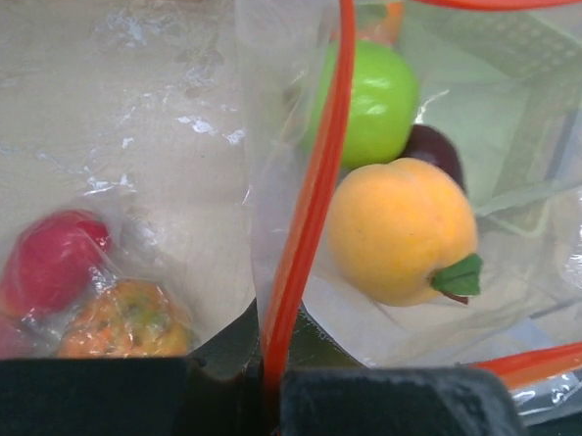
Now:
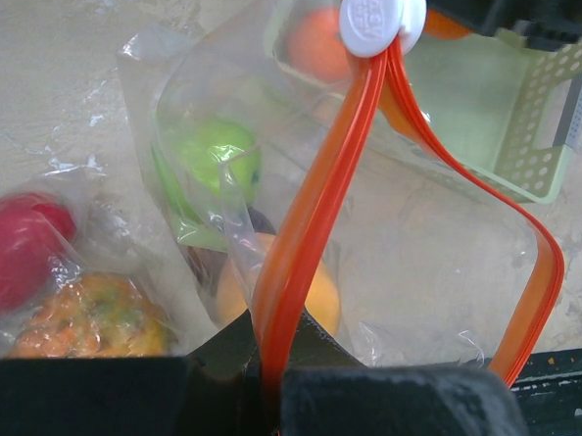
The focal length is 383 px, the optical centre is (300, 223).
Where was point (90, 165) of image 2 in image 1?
[122, 182]
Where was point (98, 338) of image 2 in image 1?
[131, 337]
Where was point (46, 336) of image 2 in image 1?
[89, 335]
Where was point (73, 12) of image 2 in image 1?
[108, 47]
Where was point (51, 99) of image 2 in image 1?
[89, 125]
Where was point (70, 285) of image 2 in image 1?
[107, 291]
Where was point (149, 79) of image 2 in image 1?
[173, 104]
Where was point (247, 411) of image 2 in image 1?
on the gripper
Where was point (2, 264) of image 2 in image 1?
[51, 273]
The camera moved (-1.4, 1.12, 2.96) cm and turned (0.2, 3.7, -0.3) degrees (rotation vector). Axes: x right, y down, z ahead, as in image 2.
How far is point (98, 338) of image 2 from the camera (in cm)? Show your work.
In image 1: (131, 337)
Lens distortion: small
Without the rotation = (131, 337) rotated by (-0.2, -3.7, 0.3) degrees = (100, 341)
Disparity in y = 341 - 338 = 3 px, too small to triangulate
Depth by eye ~ 23.8 cm
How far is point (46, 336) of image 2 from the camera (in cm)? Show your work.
In image 1: (89, 335)
Lens distortion: small
Without the rotation = (89, 335) rotated by (-0.2, -3.7, 0.3) degrees = (55, 340)
Disparity in x = 55 - 46 = 9 px, too small to triangulate
Depth by eye ~ 23.5 cm
